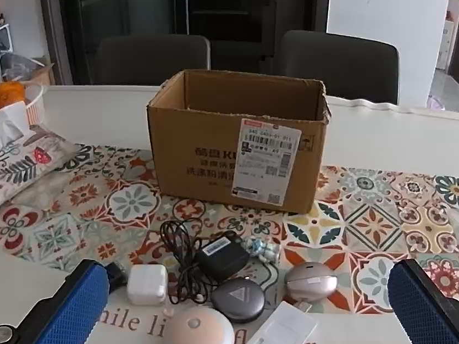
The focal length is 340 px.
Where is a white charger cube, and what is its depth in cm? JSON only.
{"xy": [147, 281], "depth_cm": 35.7}
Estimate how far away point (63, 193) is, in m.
0.52
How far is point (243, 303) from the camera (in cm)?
34.3
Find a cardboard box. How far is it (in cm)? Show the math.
Position in the image: (232, 137)
Opposite edges: (149, 129), (322, 148)
Size in the image = sqrt((322 - 149)**2 + (148 - 129)**2) = 174 px
True size ~ 22.6 cm
Depth = focal length * true size / size in the image = 340 * 22.6 / 174 = 44.2 cm
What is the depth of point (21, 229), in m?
0.44
